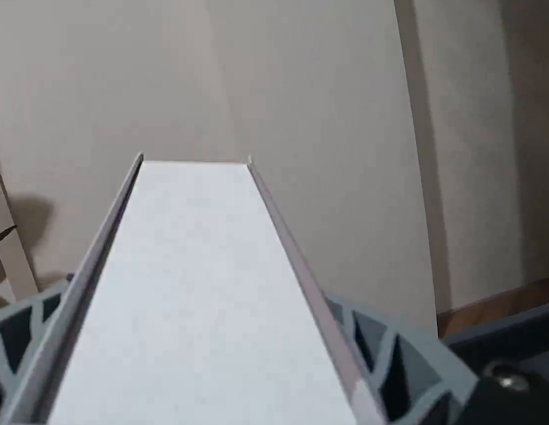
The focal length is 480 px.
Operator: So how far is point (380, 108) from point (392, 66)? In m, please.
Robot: Approximately 0.12 meters.
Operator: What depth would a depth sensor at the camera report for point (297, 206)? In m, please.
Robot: Approximately 1.46 meters.
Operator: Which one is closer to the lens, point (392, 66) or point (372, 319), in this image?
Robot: Point (372, 319).
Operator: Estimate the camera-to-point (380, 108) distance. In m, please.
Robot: Approximately 1.42 meters.
